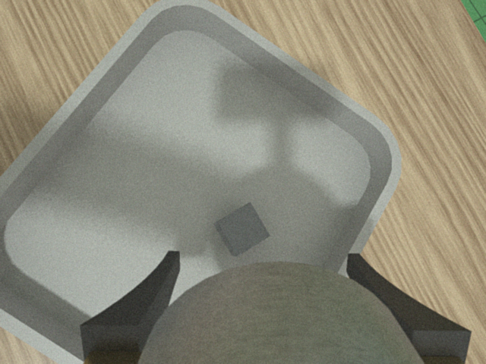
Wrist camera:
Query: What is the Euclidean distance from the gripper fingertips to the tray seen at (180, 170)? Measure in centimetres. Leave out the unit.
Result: 8.5
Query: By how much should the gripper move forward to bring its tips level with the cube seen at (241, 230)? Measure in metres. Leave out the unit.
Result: 0.031
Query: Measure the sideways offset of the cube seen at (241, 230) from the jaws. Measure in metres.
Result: 0.011 to the left
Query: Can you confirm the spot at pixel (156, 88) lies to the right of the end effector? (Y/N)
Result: N
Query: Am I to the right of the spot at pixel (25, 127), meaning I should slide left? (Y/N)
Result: Y
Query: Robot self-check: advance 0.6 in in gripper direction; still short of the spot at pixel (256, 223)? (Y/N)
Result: Y
